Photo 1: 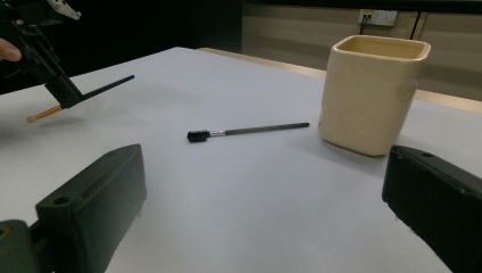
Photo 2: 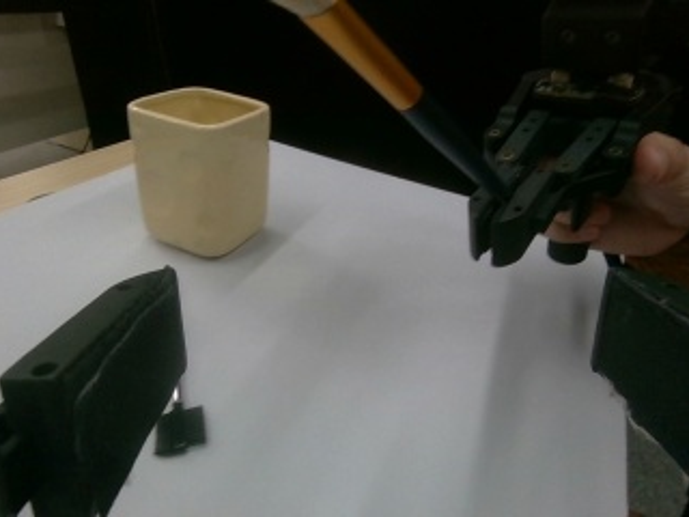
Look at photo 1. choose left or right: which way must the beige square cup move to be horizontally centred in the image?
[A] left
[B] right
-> A
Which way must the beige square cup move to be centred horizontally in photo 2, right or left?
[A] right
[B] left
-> A
